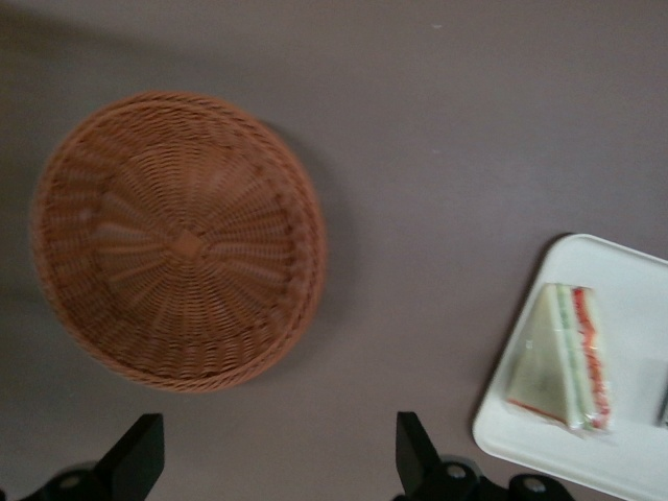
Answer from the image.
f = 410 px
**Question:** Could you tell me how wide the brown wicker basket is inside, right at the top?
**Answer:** 27.5 centimetres

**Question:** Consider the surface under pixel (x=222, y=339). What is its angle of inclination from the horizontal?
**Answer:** 29 deg

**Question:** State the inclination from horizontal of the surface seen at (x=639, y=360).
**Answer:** 1 deg

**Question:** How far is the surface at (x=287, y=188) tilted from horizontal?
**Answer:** 61 deg

